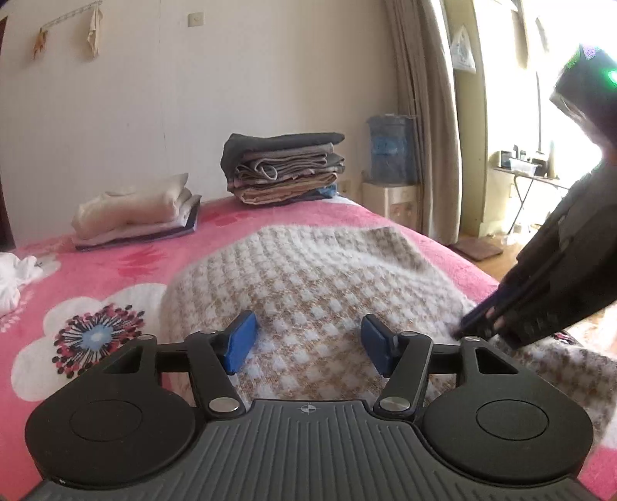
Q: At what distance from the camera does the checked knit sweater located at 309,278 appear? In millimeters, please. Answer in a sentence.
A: Measured from the camera, the checked knit sweater located at 309,278 is 167 millimeters away.
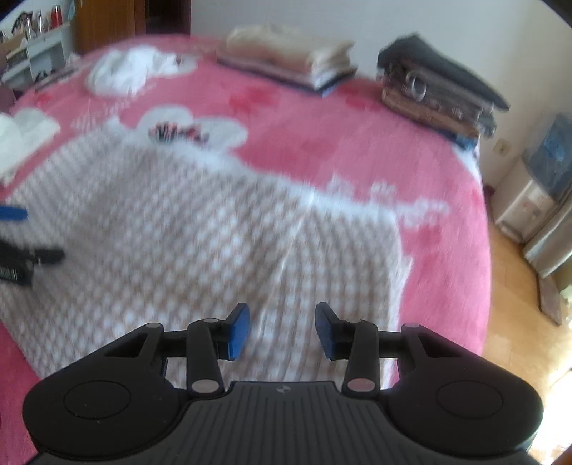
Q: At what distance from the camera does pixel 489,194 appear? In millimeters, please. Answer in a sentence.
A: Measured from the camera, pixel 489,194 is 1203 millimeters away.
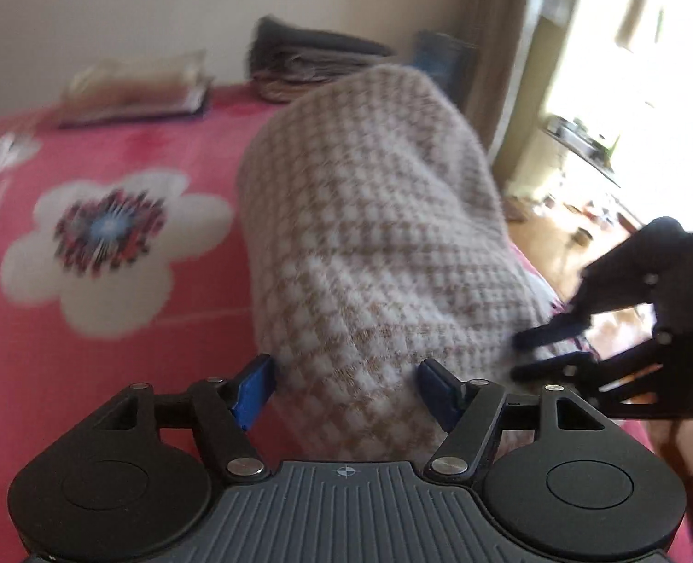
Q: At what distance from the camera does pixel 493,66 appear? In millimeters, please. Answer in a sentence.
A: Measured from the camera, pixel 493,66 is 1198 millimeters away.
